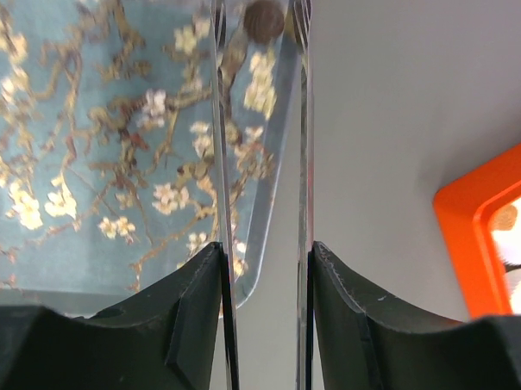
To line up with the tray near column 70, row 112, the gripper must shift left.
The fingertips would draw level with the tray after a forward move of 10.6 centimetres.
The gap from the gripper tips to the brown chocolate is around 16.6 centimetres.
